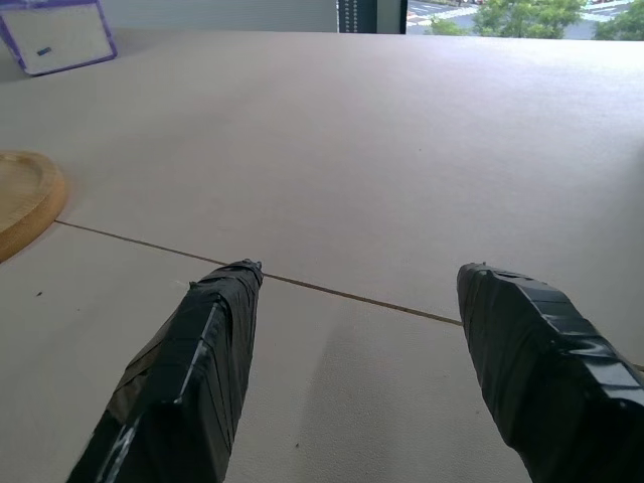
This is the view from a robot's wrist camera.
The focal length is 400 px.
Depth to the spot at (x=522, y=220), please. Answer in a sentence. The camera's distance to the spot at (x=522, y=220) comes out to 0.185 meters.
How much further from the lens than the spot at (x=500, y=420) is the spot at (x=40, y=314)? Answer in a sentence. Measured from the camera, the spot at (x=40, y=314) sits behind the spot at (x=500, y=420) by 0.088 meters.
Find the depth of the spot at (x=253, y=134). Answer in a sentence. The spot at (x=253, y=134) is at a depth of 0.279 meters.
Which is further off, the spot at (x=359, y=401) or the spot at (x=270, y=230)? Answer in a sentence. From the camera's viewpoint, the farther of the spot at (x=359, y=401) and the spot at (x=270, y=230) is the spot at (x=270, y=230).
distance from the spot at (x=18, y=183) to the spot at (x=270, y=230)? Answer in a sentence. Taking depth into account, the spot at (x=18, y=183) and the spot at (x=270, y=230) are 0.154 meters apart.
